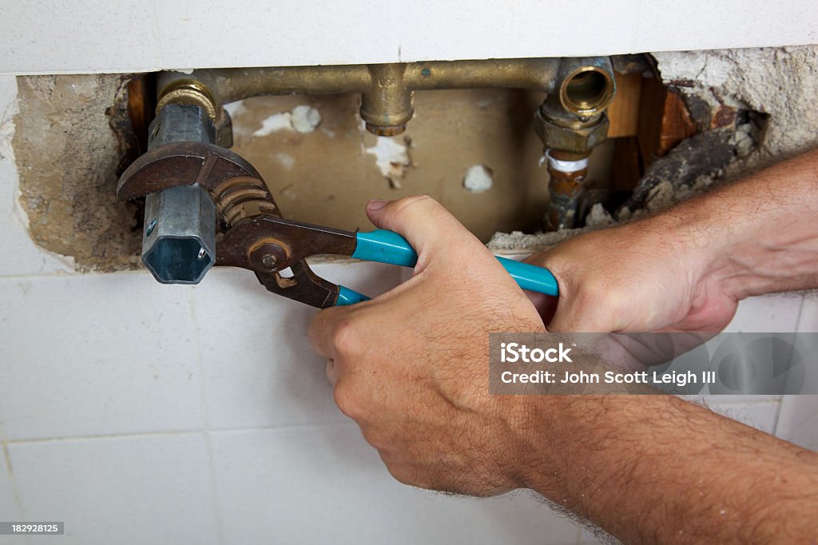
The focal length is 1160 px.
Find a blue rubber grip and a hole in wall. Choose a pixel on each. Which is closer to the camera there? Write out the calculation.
Blue rubber grip: at (408, 257), depth ≈ 53.5 cm
Hole in wall: at (345, 174), depth ≈ 68.5 cm
Depths: 53.5 < 68.5
Answer: blue rubber grip
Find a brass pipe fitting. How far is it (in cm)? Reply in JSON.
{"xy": [371, 84], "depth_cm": 57.0}
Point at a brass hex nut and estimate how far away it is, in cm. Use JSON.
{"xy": [571, 134], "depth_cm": 59.0}
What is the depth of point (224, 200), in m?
0.51
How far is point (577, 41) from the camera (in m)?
0.55
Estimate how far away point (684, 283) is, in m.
0.57
